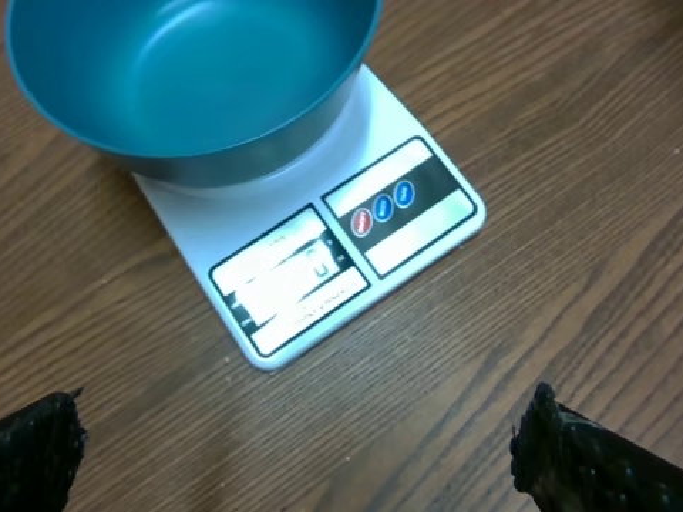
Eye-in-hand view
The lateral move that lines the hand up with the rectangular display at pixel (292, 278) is 0.8 cm left.
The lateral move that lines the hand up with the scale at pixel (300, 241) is 0.3 cm left.
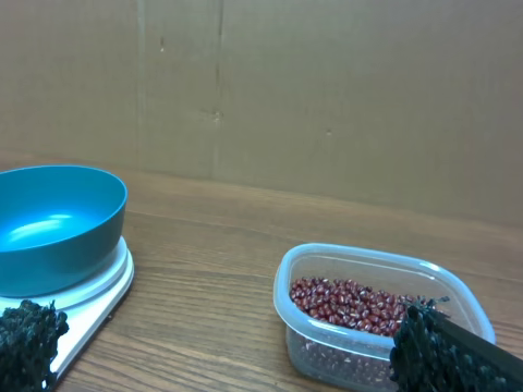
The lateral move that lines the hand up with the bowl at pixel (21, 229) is 22.9 cm left.
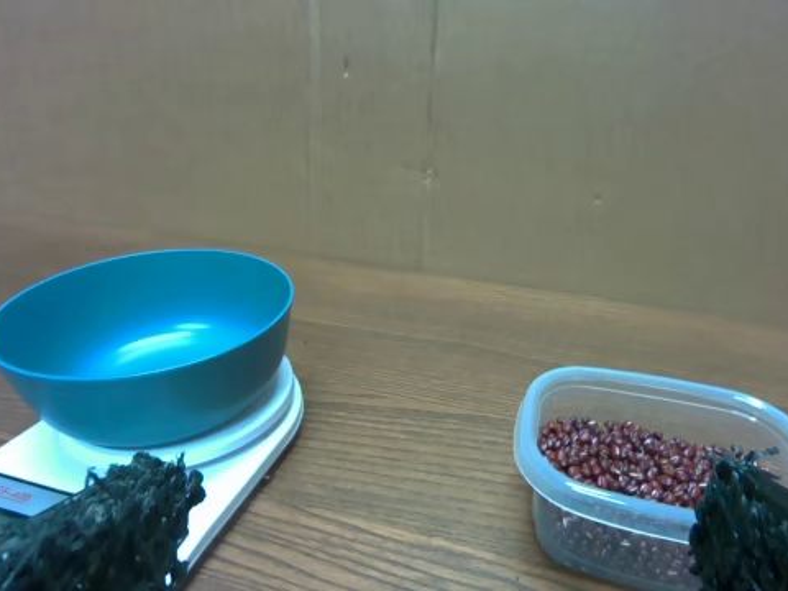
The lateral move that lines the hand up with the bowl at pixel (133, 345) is 22.9 cm left.
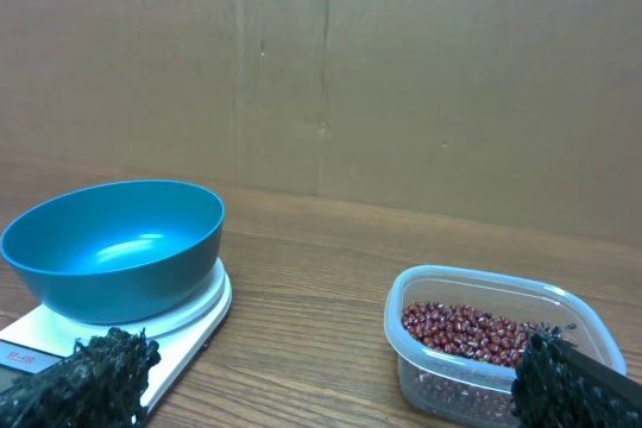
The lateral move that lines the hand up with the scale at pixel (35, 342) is 23.9 cm left.
